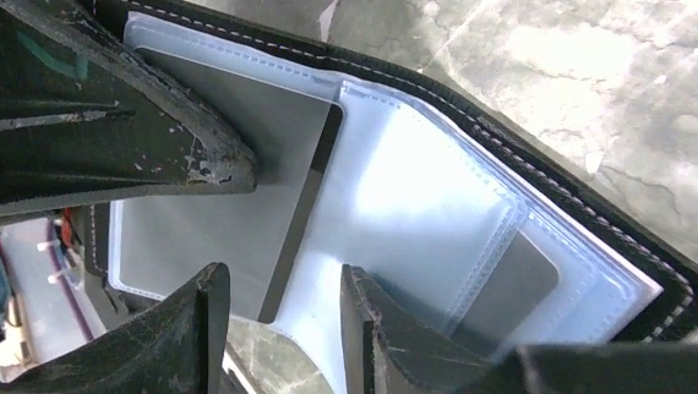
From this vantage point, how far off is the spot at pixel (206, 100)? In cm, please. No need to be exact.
Seen from the camera, the spot at pixel (206, 100) lies at a depth of 13 cm.
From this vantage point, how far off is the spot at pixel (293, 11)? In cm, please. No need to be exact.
Seen from the camera, the spot at pixel (293, 11) lies at a depth of 17 cm.
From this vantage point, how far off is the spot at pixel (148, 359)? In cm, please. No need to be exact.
Seen from the camera, the spot at pixel (148, 359) lies at a depth of 8 cm.
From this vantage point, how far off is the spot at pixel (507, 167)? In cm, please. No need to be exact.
Seen from the camera, the spot at pixel (507, 167) lies at a depth of 12 cm.
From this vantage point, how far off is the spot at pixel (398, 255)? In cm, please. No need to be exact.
Seen from the camera, the spot at pixel (398, 255) lies at a depth of 14 cm.
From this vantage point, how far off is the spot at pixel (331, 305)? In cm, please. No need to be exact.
Seen from the camera, the spot at pixel (331, 305) lies at a depth of 16 cm.
